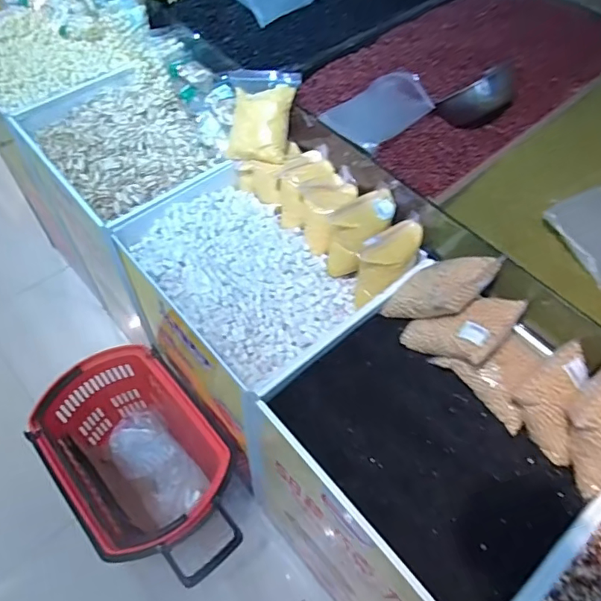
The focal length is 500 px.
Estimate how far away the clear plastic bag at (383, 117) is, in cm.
91.6
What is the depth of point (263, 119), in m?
0.953
